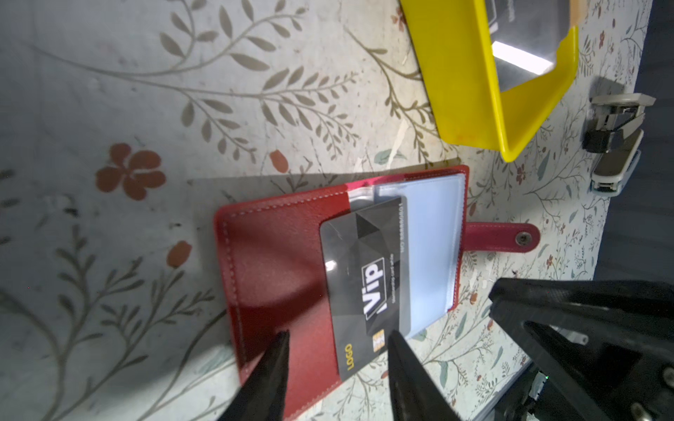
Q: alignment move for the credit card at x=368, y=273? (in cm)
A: 1.5 centimetres to the right; 1.1 centimetres up
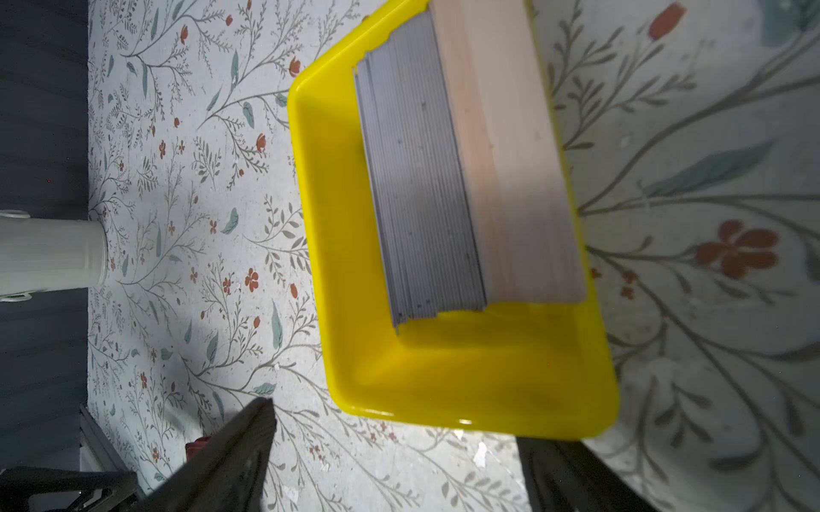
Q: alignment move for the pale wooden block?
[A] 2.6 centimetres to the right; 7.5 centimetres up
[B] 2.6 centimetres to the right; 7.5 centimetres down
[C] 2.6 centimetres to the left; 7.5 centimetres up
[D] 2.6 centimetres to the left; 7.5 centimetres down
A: [A] 2.6 centimetres to the right; 7.5 centimetres up
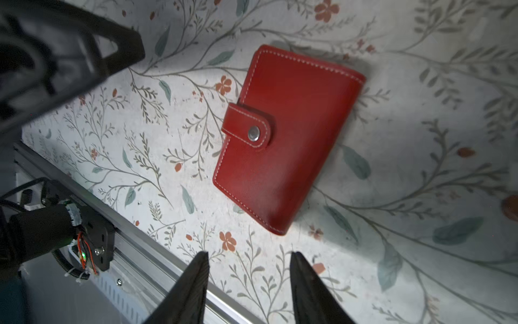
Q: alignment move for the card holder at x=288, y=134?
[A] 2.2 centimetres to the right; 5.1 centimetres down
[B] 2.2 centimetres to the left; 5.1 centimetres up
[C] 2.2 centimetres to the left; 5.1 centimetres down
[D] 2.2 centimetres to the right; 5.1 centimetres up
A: [D] 2.2 centimetres to the right; 5.1 centimetres up
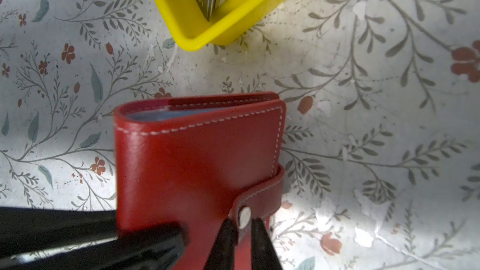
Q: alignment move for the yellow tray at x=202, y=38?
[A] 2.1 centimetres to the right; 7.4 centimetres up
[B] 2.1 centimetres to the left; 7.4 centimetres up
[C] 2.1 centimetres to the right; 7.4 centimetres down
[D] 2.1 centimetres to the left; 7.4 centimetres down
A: [B] 2.1 centimetres to the left; 7.4 centimetres up
